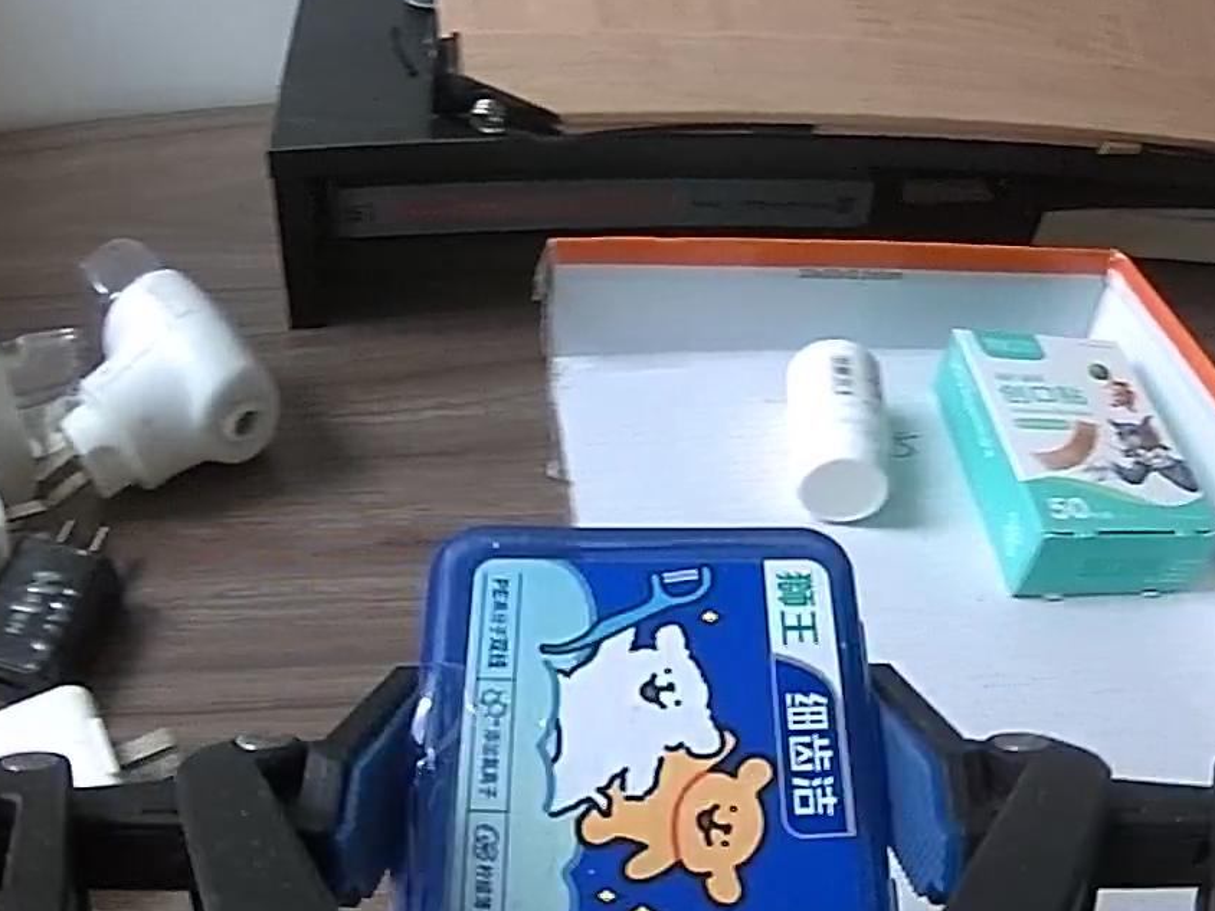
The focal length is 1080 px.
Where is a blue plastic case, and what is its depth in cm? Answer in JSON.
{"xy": [645, 805], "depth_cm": 11.6}
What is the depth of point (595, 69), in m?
0.343
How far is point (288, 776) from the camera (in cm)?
10.3
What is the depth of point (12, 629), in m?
0.248
